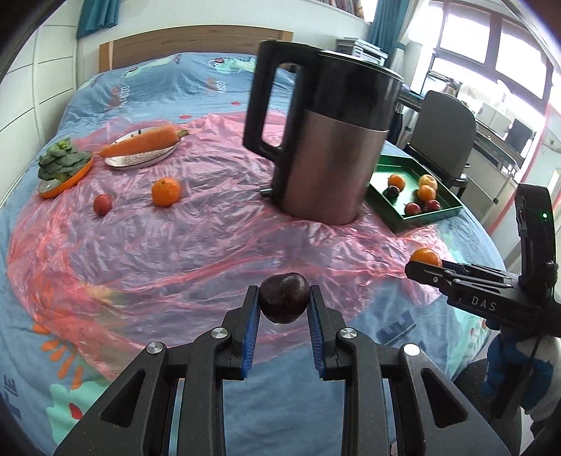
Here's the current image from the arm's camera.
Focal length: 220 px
1. So which is further, pixel column 260, row 418 or the dark purple plum seen at column 284, row 297?
Options: the dark purple plum seen at column 284, row 297 | pixel column 260, row 418
pixel column 260, row 418
2. closer to camera: pixel column 202, row 65 or pixel column 370, row 318?
Options: pixel column 202, row 65 | pixel column 370, row 318
pixel column 370, row 318
3. How far is pixel column 267, row 348 from me, looking through this camera?
Options: 0.177 m | 0.082 m
0.177 m
